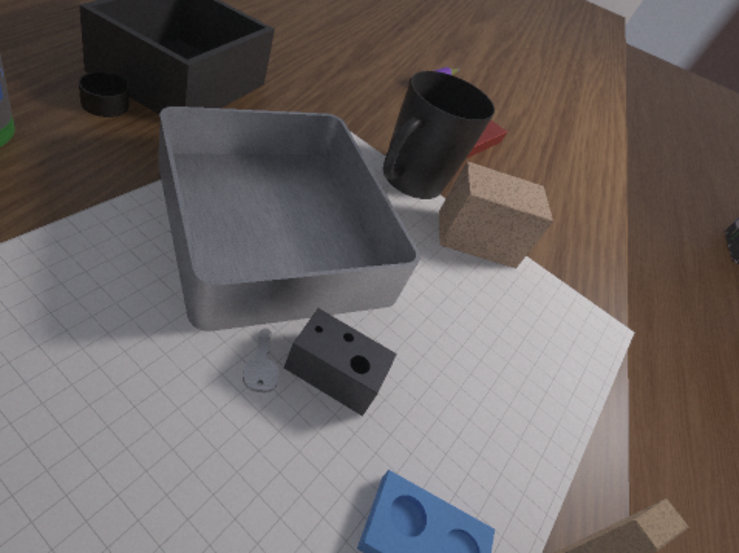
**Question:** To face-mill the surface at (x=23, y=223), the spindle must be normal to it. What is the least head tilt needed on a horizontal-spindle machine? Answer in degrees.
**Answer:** 89

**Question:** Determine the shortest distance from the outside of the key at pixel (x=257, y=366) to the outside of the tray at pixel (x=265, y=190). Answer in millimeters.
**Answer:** 5

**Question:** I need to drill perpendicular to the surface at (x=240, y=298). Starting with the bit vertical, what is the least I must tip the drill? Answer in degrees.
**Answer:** 90

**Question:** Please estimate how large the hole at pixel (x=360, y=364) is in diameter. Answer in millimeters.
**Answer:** 14

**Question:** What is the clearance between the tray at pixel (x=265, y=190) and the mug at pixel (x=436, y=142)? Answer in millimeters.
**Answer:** 21

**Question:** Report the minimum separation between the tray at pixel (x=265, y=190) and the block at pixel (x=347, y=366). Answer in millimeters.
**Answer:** 12

